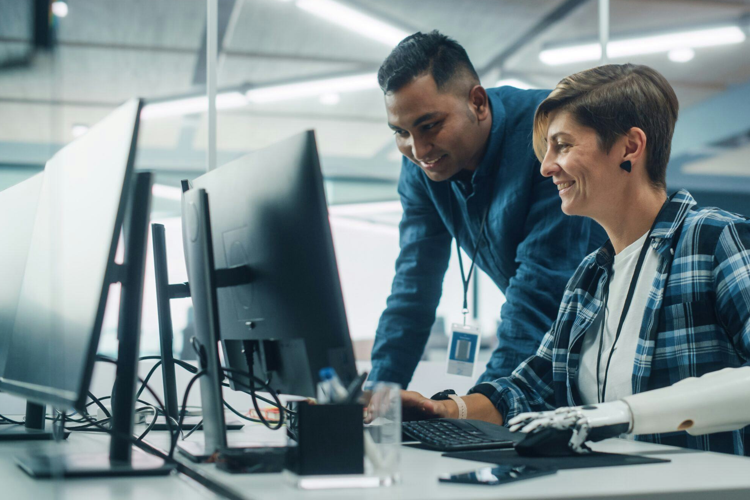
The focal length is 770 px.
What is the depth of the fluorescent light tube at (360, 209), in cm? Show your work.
Edges: (328, 211), (401, 206)
Physical size ≈ 35.7 cm
Size in pixels = √((401 − 328)² + (211 − 206)²) = 73 px
Distance from the camera = focal length × physical size / size in pixels = 770 × 35.7 / 73 = 376.6 cm
